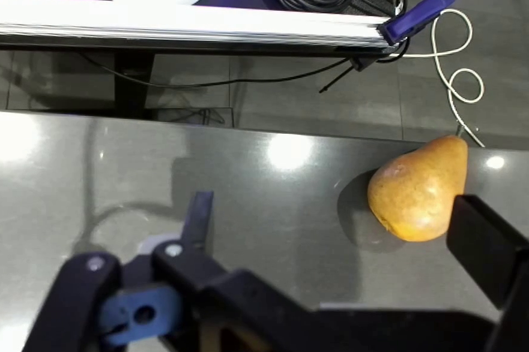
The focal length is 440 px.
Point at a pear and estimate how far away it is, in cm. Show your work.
Location: (417, 184)
Endpoints: (376, 216), (466, 173)
Apparent span = sqrt((466 - 376)**2 + (216 - 173)**2) = 100 px
Physical span ~ 7.6 cm
Depth = focal length * physical span / apparent span = 440 * 7.6 / 100 = 33.4 cm
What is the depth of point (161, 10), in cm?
41.2
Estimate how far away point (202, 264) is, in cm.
10.9
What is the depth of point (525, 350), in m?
0.074
